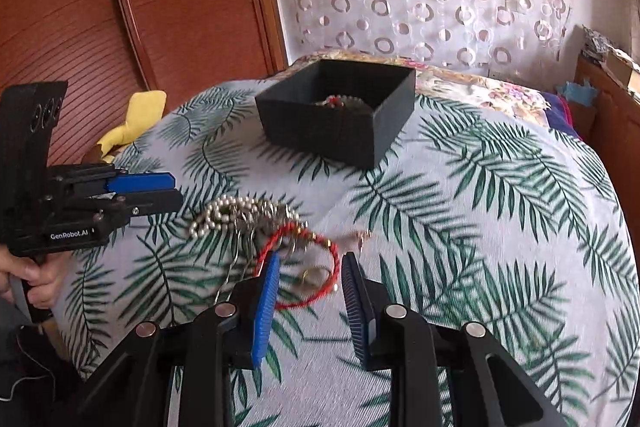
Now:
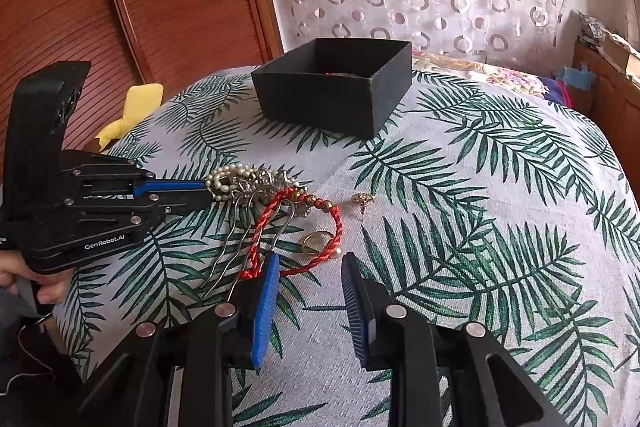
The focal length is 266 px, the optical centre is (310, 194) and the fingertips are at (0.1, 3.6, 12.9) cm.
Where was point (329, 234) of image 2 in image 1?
[327, 270]
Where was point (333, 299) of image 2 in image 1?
[330, 330]
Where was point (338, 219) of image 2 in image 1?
[336, 256]
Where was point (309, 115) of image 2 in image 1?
[312, 143]
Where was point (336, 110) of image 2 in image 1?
[339, 141]
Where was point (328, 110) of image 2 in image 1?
[331, 140]
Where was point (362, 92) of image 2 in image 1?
[365, 126]
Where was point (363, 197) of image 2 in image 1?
[361, 234]
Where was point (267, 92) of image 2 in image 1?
[271, 118]
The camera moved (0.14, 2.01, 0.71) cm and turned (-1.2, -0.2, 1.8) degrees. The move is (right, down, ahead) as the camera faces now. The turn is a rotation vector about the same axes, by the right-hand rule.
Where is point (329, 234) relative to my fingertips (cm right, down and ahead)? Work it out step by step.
Same point in image 1: (327, 270)
Lens distortion: too large to triangulate
Depth ≈ 15.9 cm
Right of the camera = (x − centre x) × depth ÷ focal length = (329 − 310) × 15.9 ÷ 266 = 1.1 cm
Down from the camera = (y − centre y) × depth ÷ focal length = (234 − 194) × 15.9 ÷ 266 = 2.4 cm
Offset = (right, down, depth) − fingertips = (1.1, 2.4, 15.9) − (0.1, 3.6, 12.9) = (1.0, -1.2, 3.0) cm
Is that point where the fingertips would close? no
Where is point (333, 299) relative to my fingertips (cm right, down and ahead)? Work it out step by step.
Same point in image 1: (330, 330)
Lens distortion: too large to triangulate
Depth ≈ 13.2 cm
Right of the camera ≈ 1.2 cm
Down from the camera ≈ 5.5 cm
Offset = (right, down, depth) − fingertips = (1.2, 5.5, 13.2) − (0.1, 3.6, 12.9) = (1.1, 1.9, 0.3) cm
Is that point where the fingertips would close? no
